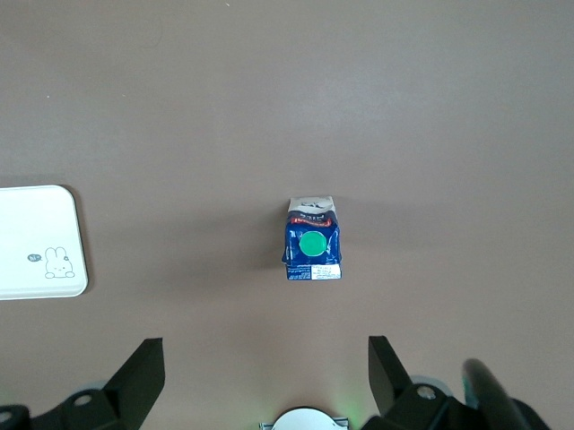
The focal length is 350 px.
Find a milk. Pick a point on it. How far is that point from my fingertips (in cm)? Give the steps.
Where the fingertips would meet: at (266, 342), depth: about 16.4 cm
Milk: at (312, 252), depth: about 44.2 cm
Ahead = object depth - fingertip depth = 44.2 - 16.4 = 27.8 cm
Right of the fingertips: about 4.1 cm
Down from the fingertips: about -1.4 cm
Total distance = sqrt(ahead^2 + right^2 + down^2) = sqrt(27.8^2 + 4.1^2 + (-1.4)^2) = 28.1 cm
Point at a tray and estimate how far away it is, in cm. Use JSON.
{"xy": [37, 243], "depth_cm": 66.7}
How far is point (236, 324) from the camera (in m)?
0.69
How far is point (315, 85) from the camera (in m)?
0.60
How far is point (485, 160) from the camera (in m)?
0.61
